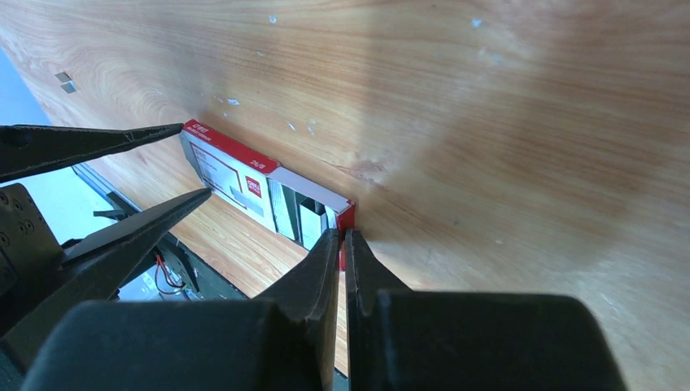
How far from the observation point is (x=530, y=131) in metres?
0.08

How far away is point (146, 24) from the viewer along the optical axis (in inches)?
6.82

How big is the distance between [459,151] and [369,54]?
0.04 m

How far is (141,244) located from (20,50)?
40.4 cm

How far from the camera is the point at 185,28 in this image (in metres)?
0.15

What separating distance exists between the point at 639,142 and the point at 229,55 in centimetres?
13.7

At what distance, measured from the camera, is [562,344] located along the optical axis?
3.1cm

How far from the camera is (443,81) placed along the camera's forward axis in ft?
0.29

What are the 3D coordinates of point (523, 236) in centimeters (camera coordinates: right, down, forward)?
(5.2, 1.2, 9.8)

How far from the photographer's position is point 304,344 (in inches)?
1.98

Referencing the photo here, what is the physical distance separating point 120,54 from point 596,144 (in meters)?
0.25

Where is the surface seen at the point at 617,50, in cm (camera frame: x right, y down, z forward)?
(5.1, -2.6, 6.4)

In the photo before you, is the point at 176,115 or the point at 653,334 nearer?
the point at 653,334

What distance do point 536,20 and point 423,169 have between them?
0.163ft

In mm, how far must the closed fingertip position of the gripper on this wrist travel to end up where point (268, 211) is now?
38

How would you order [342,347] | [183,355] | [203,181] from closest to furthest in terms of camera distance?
[183,355] < [203,181] < [342,347]

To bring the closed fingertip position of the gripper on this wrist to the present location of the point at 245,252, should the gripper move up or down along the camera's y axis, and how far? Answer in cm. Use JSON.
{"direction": "down", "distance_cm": 2.7}

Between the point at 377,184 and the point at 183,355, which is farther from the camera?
the point at 377,184

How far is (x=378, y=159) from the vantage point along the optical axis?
0.391 ft

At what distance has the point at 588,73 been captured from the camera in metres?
0.07

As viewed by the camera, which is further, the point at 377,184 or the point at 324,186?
the point at 324,186

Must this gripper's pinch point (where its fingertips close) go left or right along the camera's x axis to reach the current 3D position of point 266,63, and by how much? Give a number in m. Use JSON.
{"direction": "left", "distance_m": 0.022}

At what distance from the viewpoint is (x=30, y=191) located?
0.60 m

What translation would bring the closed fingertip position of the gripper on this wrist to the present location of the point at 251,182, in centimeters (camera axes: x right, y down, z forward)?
(-3.8, -2.3, 1.9)

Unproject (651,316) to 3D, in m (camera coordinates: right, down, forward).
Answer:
(0.077, 0.031, 0.086)

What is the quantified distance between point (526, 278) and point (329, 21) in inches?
3.80

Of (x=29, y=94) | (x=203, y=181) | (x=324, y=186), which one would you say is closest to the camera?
(x=324, y=186)
